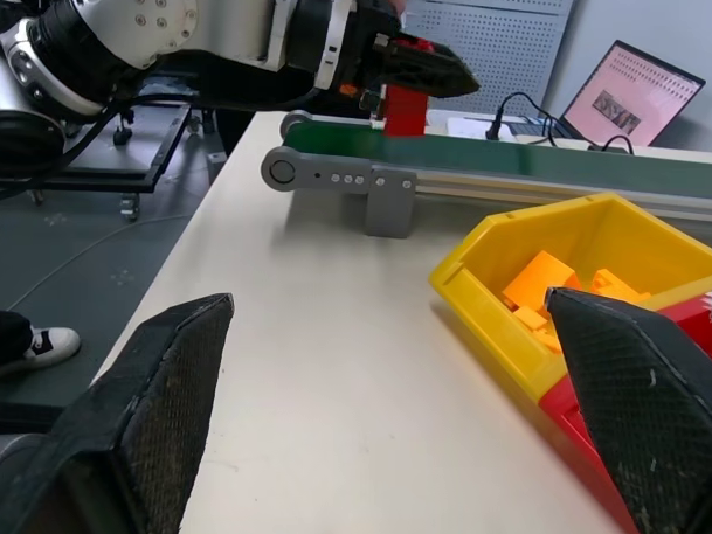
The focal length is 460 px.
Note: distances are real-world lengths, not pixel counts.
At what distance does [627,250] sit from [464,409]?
0.207 metres

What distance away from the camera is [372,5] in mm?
295

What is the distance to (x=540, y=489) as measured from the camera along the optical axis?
0.259 meters

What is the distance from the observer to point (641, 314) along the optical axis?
0.257 feet

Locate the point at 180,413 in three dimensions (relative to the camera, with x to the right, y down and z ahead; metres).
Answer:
(-0.028, 0.023, 0.072)

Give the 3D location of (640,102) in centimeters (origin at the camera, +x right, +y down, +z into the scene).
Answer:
(63.0, -36.6, 102.2)

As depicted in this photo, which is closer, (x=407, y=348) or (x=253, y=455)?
(x=253, y=455)

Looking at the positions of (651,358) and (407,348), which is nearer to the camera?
(651,358)

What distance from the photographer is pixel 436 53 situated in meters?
0.319

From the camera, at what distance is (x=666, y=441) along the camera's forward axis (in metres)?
0.067

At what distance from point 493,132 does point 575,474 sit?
0.501 m

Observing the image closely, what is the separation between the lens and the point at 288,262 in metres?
0.402

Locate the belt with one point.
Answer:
(492, 160)

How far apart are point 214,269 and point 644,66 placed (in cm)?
111.3

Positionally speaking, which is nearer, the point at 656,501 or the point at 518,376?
the point at 656,501

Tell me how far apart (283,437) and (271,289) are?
134mm

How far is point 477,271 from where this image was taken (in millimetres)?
346

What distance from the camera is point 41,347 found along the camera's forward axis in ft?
3.890

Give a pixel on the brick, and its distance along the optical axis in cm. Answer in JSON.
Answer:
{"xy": [406, 108], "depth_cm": 36.7}
